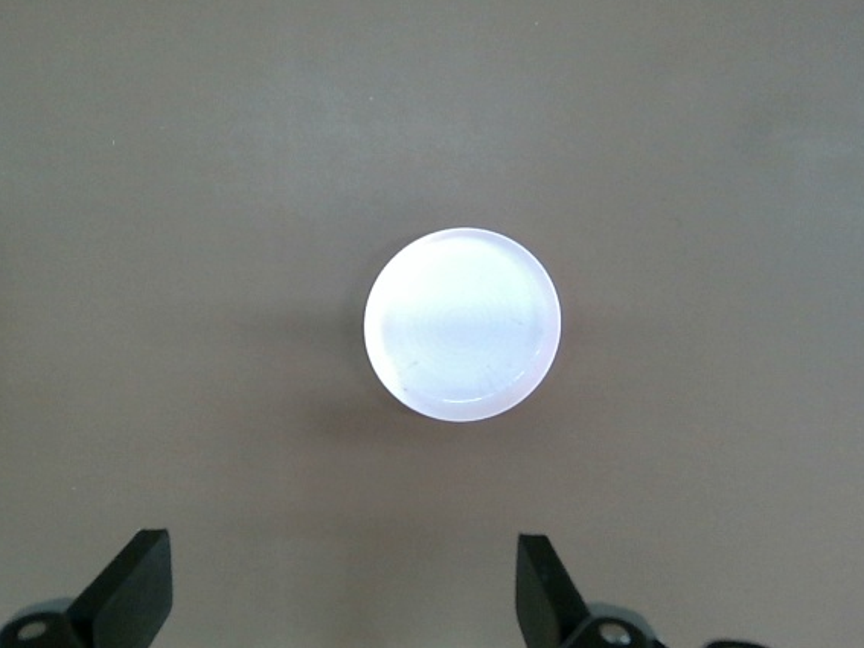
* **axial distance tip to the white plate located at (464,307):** 0.41 metres
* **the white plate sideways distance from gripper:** 0.09 metres right
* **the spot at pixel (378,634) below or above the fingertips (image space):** below
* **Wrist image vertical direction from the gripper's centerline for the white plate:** up
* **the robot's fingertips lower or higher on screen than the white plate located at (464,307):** lower
